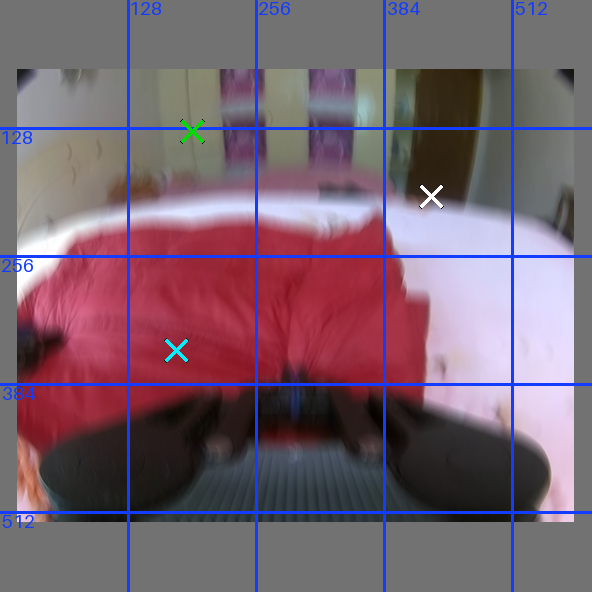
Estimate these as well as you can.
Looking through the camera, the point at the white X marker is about 245.7 centimeters away.
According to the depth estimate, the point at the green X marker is 178.5 centimeters from the camera.
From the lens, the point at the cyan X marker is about 15.1 centimeters away.
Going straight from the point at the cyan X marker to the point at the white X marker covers 310.0 centimeters.
